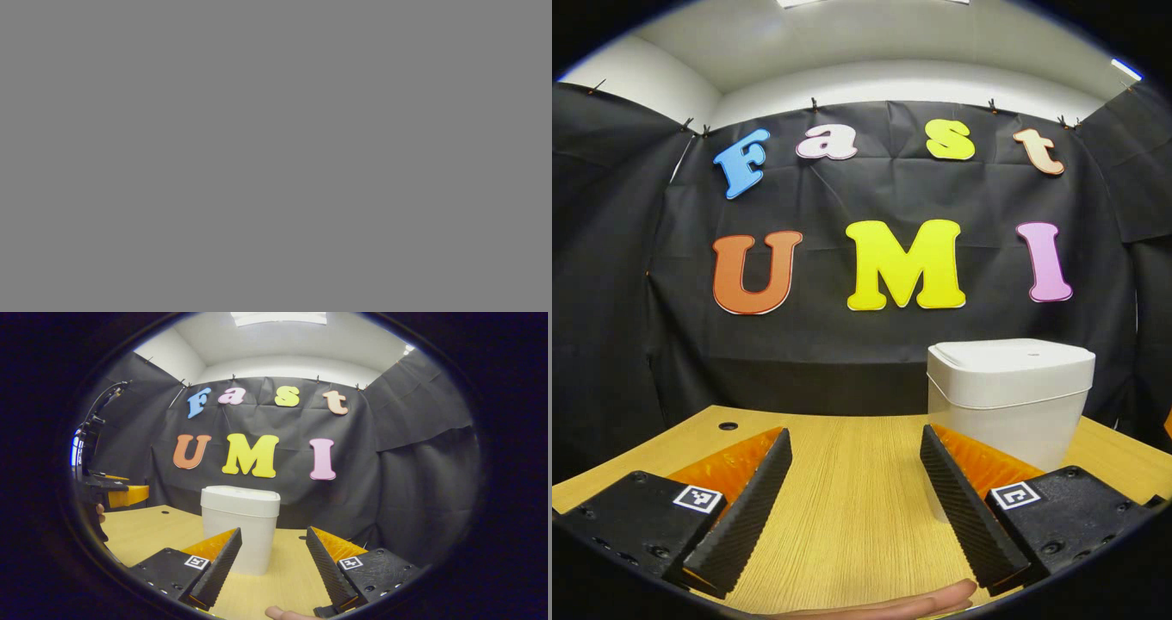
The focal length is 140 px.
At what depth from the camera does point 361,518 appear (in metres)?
0.748

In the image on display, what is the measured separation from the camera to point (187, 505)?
79.8 centimetres

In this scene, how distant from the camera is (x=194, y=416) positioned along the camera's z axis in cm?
90.6

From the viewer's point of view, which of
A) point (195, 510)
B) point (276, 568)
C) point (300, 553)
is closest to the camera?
point (276, 568)

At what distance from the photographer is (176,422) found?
0.875 metres

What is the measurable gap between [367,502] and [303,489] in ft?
1.575

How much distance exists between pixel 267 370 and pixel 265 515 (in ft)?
4.616

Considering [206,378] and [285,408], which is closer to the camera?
[285,408]

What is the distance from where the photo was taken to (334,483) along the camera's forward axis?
79.5 centimetres

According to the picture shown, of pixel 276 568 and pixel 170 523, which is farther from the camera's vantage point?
pixel 170 523

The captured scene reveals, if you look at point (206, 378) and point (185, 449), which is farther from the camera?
point (206, 378)

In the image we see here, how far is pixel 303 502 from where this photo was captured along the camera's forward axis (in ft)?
2.616

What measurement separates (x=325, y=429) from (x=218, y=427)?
0.748m

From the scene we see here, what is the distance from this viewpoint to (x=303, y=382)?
0.933 meters

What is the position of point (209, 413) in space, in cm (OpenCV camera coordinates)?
(-52.6, -51.3, 90.9)

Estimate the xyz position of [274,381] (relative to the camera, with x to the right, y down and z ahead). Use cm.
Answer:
(-0.7, -87.3, 94.8)

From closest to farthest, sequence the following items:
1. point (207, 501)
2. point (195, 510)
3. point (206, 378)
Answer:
1. point (207, 501)
2. point (195, 510)
3. point (206, 378)

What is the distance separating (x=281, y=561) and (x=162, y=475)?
1044 millimetres

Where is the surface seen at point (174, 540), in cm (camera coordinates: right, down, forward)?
(-42.0, 32.9, 37.6)

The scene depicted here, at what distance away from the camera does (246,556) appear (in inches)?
10.99

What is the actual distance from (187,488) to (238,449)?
0.481 meters

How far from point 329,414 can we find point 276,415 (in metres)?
0.384

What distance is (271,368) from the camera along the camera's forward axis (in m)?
0.994
